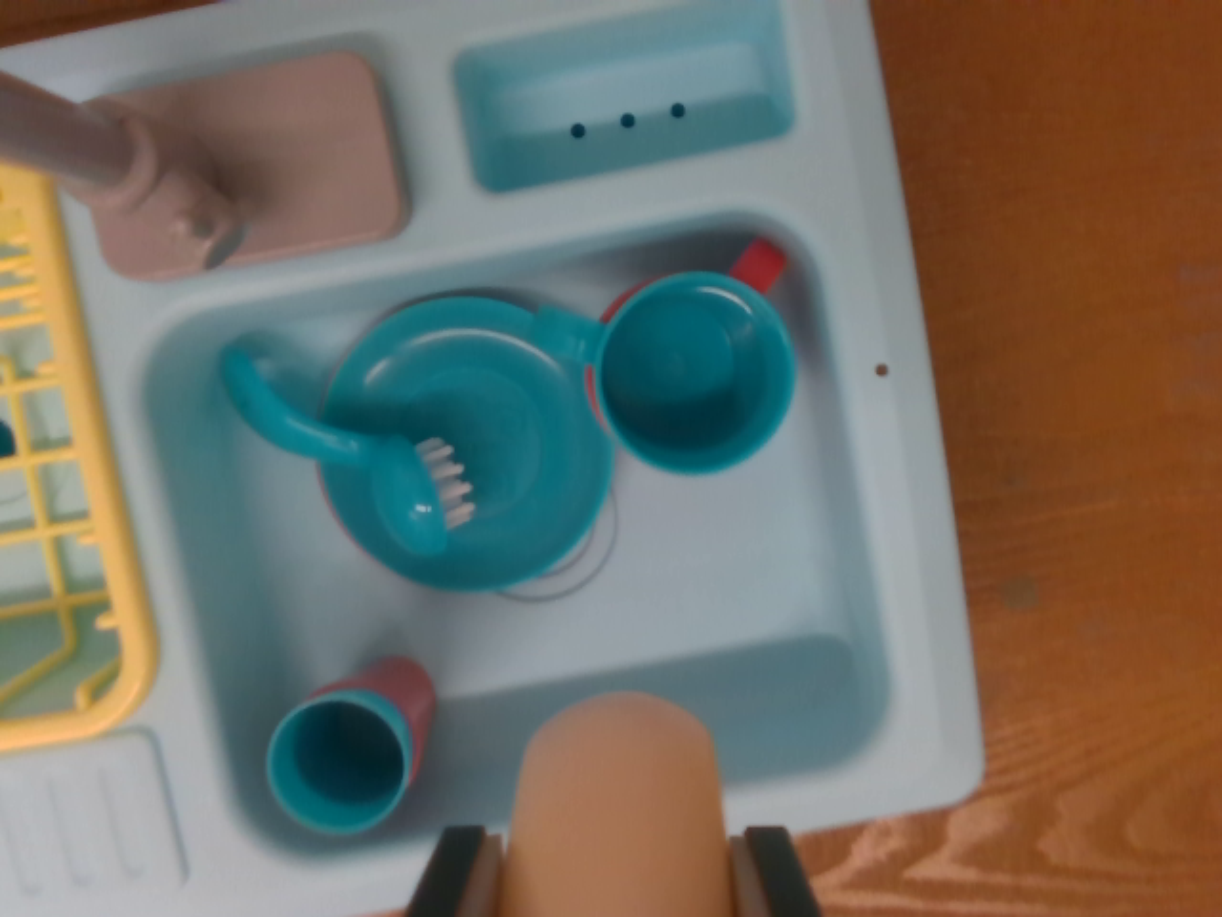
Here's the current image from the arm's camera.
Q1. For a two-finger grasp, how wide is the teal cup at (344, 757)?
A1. 4.1 cm

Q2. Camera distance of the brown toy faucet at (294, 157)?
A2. 31.1 cm

